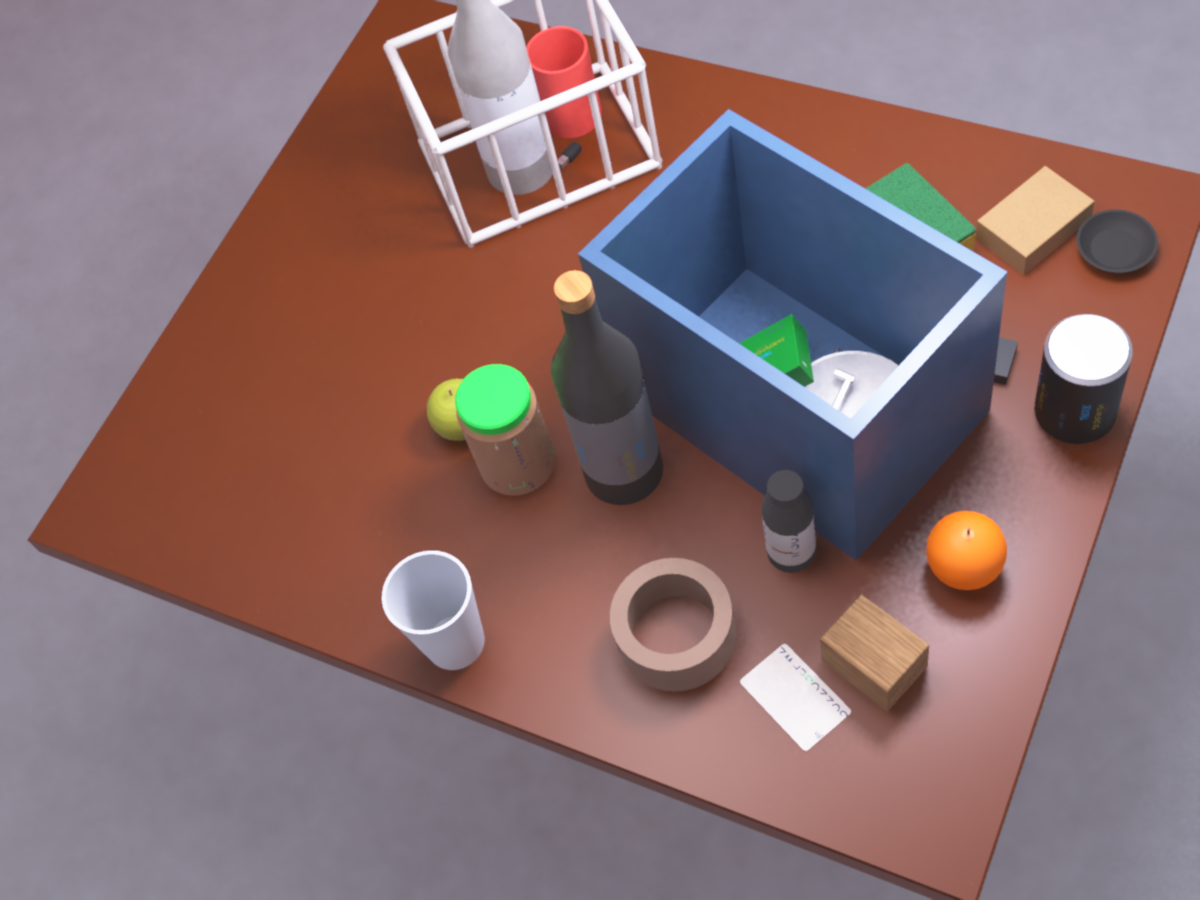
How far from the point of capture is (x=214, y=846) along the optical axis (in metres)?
2.155

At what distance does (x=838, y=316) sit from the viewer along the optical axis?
154.3 centimetres

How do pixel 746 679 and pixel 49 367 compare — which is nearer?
pixel 746 679

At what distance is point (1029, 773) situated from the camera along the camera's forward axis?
2042 millimetres

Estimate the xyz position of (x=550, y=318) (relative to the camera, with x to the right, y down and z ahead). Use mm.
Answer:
(-50, -134, 1620)

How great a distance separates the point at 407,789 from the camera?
215.5 cm

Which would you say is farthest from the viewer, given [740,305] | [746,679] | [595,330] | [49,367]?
[49,367]

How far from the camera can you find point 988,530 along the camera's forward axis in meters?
1.368

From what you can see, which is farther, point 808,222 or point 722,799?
point 808,222

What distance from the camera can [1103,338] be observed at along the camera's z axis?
1.387 m

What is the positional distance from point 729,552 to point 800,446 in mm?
165

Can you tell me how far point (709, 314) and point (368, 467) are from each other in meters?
0.370

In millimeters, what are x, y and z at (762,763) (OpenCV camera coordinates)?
(138, 267, 1357)

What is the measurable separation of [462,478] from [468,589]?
0.207m

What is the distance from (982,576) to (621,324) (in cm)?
38.4

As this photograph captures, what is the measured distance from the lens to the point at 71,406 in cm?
255.9

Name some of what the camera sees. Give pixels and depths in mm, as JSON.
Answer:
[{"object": "cup", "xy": [431, 604], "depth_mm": 1440}, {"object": "bowl", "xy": [1117, 241], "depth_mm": 1561}]

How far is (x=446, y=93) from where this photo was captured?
1795 mm
